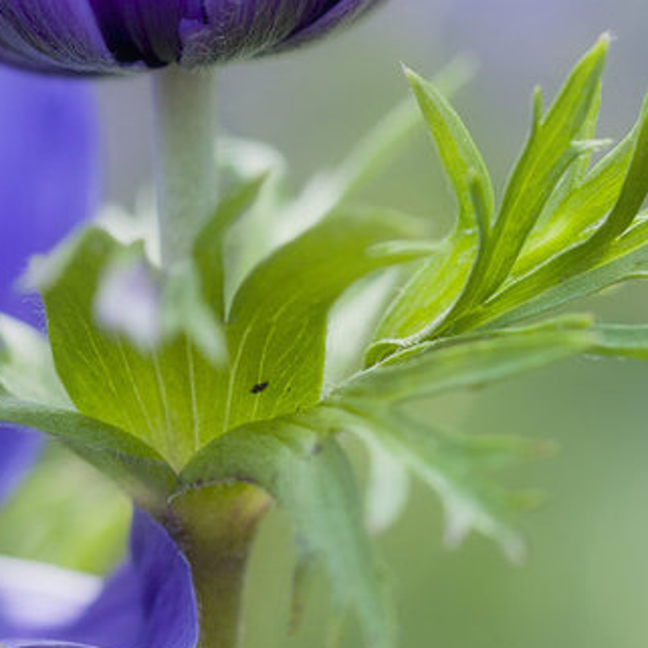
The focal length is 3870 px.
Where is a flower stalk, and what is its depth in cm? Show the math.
Location: (184, 158)
Endpoints: (178, 263), (186, 67)
Size in pixels = sqrt((186 - 178)^2 + (263 - 67)^2) = 196 px
Actual size ≈ 1.2 cm
Depth = focal length * actual size / size in pixels = 3870 * 1.2 / 196 = 23.7 cm
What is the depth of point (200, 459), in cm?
22.5
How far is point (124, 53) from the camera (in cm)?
22.9
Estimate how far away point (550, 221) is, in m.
0.229
